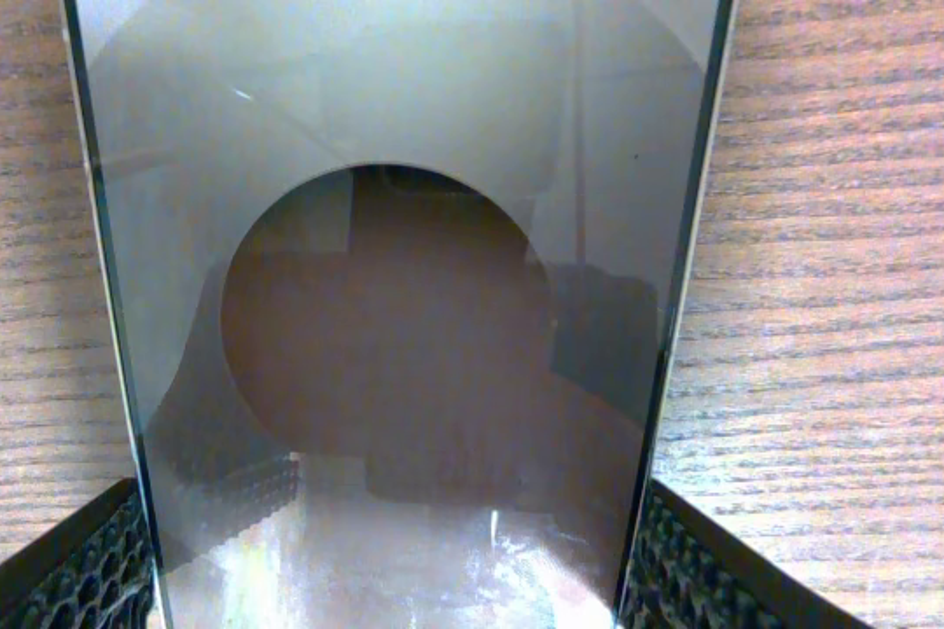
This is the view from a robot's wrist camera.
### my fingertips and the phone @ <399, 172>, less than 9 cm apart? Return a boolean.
True

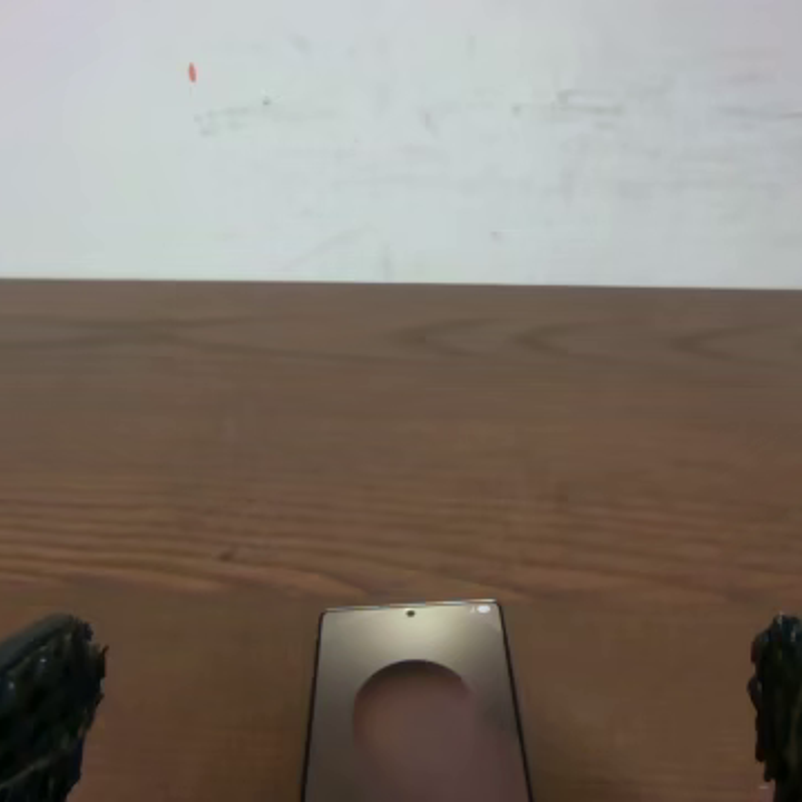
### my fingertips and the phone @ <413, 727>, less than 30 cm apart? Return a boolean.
True

